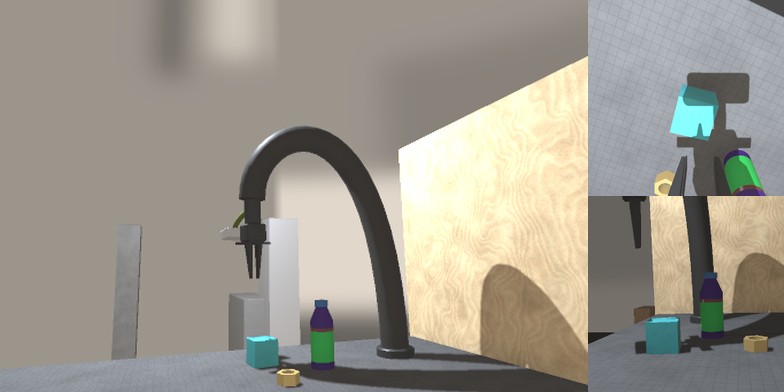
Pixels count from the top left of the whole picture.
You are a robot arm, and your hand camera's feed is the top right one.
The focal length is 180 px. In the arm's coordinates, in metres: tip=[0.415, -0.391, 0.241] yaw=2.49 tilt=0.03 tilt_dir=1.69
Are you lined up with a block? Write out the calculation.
Block: pixel (695, 112)
Where the gripper would land: (699, 81)
Gap right in the picture ≈ -0.005 m
Gap up in the picture ≈ -0.029 m
Picture right, in the arm's axes = (cos(yaw), sin(yaw)) = (cos(2.49), sin(2.49)) = (-0.795, 0.606)
Picture up, in the arm's axes = (-sin(yaw), cos(yaw)) = (-0.606, -0.795)
Move = gap right · picture right + gap up · picture up = -0.005 · (-0.795, 0.606) + (-0.029) · (-0.606, -0.795) = (0.022, 0.020) m
Target = tip + move = (0.415, -0.391) + (0.022, 0.020) = (0.437, -0.371) m
Distance to move = √(0.022² + 0.020²) = 0.030 m
Lined up (within 0.02 m)? 0.030 ≥ 0.02, so no
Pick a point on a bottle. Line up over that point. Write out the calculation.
Bottle: pixel (746, 187)
Where the gripper would land: (699, 81)
Gap right in the picture ≈ 0.067 m
Gap up in the picture ≈ -0.129 m
Picture right, in the arm's axes = (cos(yaw), sin(yaw)) = (cos(2.49), sin(2.49)) = (-0.795, 0.606)
Picture up, in the arm's axes = (-sin(yaw), cos(yaw)) = (-0.606, -0.795)
Move = gap right · picture right + gap up · picture up = 0.067 · (-0.795, 0.606) + (-0.129) · (-0.606, -0.795) = (0.025, 0.143) m
Target = tip + move = (0.415, -0.391) + (0.025, 0.143) = (0.440, -0.248) m
Distance to move = √(0.025² + 0.143²) = 0.145 m
Lined up already (within 0.02 m)? 0.145 ≥ 0.02, so no
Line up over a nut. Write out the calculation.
Nut: pixel (664, 188)
Where the gripper would land: (699, 81)
Gap right in the picture ≈ -0.063 m
Gap up in the picture ≈ -0.206 m
Picture right, in the arm's axes = (cos(yaw), sin(yaw)) = (cos(2.49), sin(2.49)) = (-0.795, 0.606)
Picture up, in the arm's axes = (-sin(yaw), cos(yaw)) = (-0.606, -0.795)
Move = gap right · picture right + gap up · picture up = -0.063 · (-0.795, 0.606) + (-0.206) · (-0.606, -0.795) = (0.175, 0.126) m
Target = tip + move = (0.415, -0.391) + (0.175, 0.126) = (0.590, -0.265) m
Distance to move = √(0.175² + 0.126²) = 0.216 m
Lined up already (within 0.02 m)? 0.216 ≥ 0.02, so no
